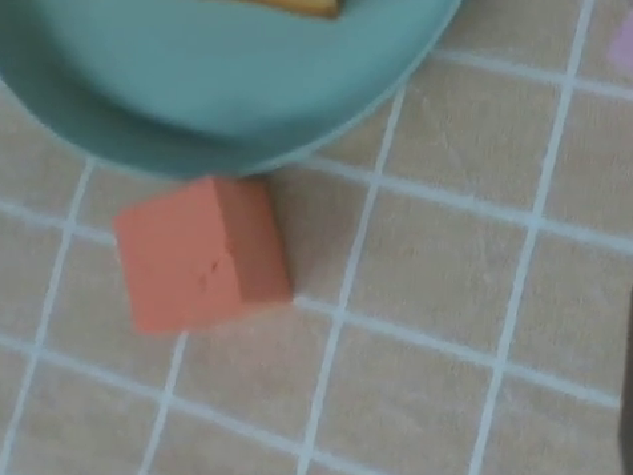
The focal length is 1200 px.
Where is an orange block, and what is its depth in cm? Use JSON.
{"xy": [200, 237], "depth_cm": 33.4}
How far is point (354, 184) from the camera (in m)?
0.357
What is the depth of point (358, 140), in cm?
35.9
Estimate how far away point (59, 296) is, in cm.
38.8
